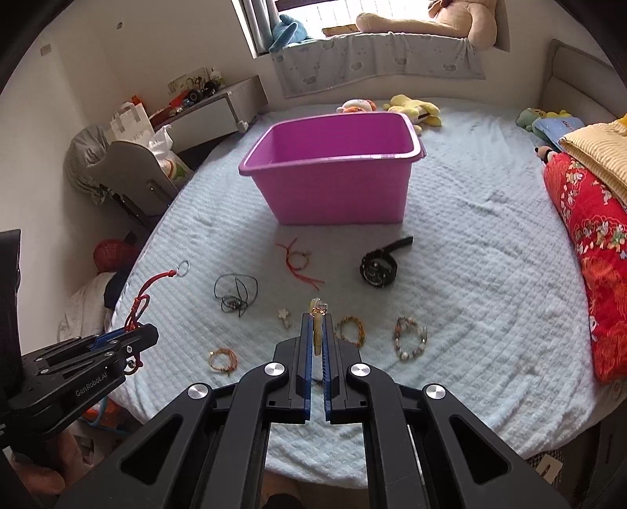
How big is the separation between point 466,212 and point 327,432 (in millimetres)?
549

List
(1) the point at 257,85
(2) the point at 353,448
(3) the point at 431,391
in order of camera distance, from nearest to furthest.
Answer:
(3) the point at 431,391
(2) the point at 353,448
(1) the point at 257,85

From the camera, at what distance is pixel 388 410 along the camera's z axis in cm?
6.0

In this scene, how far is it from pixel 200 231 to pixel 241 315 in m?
0.345

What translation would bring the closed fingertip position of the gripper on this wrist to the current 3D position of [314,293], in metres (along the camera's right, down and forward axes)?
(-0.001, 0.012, 0.325)

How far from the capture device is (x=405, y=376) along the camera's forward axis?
13.02 inches

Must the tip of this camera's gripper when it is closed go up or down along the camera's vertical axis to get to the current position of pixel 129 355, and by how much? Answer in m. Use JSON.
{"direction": "down", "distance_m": 0.029}

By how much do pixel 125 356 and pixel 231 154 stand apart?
1.007 metres

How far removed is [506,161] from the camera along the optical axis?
57.3cm

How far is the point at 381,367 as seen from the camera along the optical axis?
1.139 feet

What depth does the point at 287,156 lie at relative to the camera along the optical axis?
0.626 meters

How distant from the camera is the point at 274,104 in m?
1.172

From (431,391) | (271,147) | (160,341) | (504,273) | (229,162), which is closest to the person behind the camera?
(431,391)

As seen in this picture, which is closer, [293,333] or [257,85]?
[293,333]

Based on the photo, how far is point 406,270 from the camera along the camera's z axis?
43.6cm

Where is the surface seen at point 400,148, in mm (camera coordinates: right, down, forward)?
(213, -294, 519)

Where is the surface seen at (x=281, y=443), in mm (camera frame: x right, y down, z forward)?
(-53, 275, 303)

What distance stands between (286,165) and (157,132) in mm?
833

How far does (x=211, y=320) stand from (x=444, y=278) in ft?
1.551

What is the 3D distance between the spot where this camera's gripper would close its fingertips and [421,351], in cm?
29.5

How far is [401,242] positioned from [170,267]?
1.976 ft

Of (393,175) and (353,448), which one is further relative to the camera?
(393,175)

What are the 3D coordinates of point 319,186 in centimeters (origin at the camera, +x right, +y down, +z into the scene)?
(1.0, -15.7, 45.0)

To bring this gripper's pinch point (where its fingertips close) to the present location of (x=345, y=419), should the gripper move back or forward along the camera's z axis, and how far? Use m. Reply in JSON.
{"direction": "back", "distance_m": 0.061}

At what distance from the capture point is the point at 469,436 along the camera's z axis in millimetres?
48

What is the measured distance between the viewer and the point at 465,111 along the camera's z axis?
2.719ft
